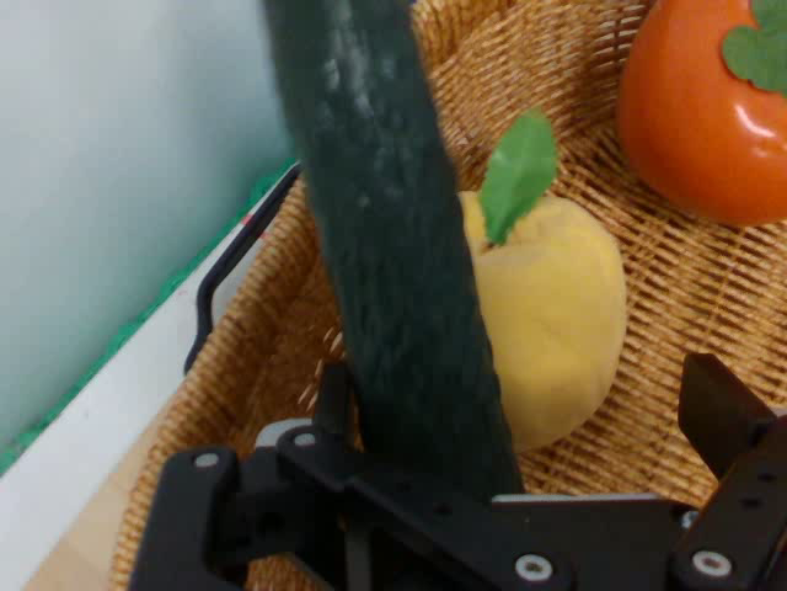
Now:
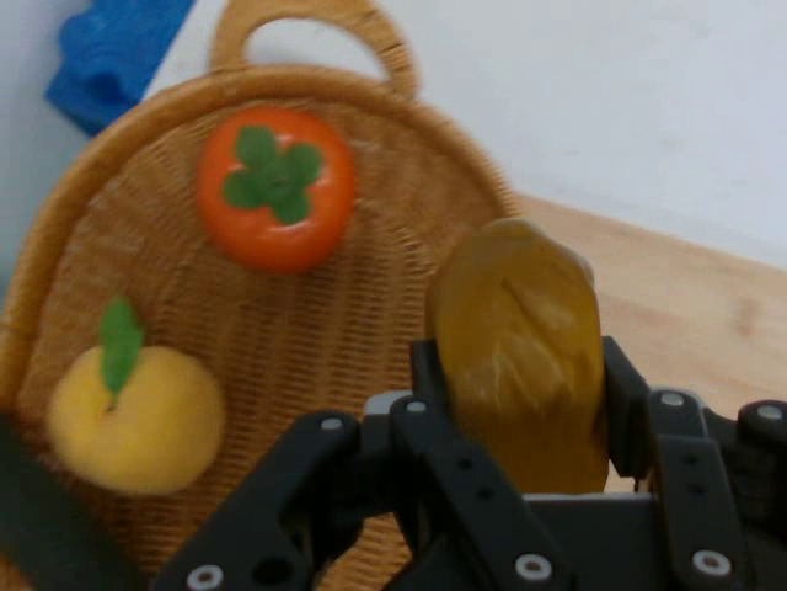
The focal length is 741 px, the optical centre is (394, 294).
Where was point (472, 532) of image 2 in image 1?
on the gripper
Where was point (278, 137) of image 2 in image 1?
out of view
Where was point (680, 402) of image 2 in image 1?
out of view
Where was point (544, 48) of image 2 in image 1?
out of view
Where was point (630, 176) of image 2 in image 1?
out of view
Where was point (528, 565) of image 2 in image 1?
on the gripper
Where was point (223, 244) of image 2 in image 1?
[674, 145]
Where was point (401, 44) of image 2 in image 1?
out of view
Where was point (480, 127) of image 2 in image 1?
out of view
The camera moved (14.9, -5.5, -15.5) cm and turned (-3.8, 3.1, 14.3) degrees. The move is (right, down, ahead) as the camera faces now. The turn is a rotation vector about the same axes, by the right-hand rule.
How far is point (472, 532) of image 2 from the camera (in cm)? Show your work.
Match in image 1: it moves with the camera, so can't triangulate
Depth by eye ≈ 10.0 cm
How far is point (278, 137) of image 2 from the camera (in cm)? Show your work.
Match in image 1: out of view, so can't triangulate
Depth by eye ≈ 38.8 cm
